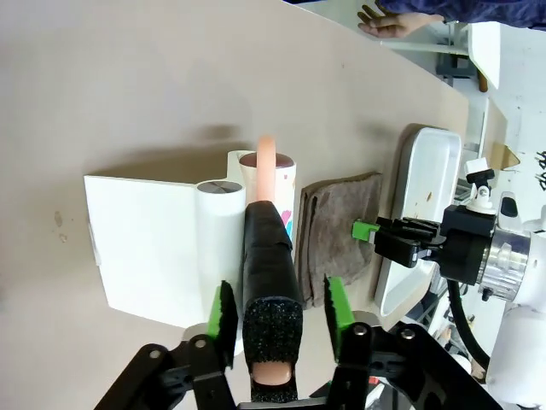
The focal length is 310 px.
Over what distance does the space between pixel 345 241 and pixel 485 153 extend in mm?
1802

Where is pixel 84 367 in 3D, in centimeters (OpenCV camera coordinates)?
(-16.4, 12.4, 20.3)

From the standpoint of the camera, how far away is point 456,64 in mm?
2974

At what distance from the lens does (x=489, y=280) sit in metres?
0.263

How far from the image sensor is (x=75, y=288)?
0.186m

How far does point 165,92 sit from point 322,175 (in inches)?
7.93

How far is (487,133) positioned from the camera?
5.200ft

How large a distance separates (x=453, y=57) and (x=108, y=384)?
13.623 ft

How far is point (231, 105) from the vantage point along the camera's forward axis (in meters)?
0.233

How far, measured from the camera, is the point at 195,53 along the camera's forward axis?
19.7cm

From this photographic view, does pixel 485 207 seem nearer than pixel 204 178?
No

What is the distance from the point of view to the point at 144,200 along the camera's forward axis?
16.8cm

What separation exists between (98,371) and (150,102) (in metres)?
0.223

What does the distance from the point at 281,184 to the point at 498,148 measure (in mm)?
2561

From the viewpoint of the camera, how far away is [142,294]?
0.641 ft

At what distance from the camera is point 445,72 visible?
3083 mm

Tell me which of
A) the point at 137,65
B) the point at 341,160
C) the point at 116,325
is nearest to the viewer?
the point at 137,65

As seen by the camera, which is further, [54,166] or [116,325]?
[116,325]

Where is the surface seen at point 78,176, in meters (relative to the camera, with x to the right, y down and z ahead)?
(-0.130, -0.029, 0.169)

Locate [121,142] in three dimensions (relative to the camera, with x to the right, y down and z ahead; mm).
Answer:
(-105, -53, 183)

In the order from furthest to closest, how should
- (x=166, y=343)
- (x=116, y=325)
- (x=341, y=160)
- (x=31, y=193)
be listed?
(x=341, y=160) > (x=166, y=343) > (x=116, y=325) > (x=31, y=193)

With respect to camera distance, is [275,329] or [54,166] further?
[54,166]

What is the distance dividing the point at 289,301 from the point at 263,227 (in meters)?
0.055
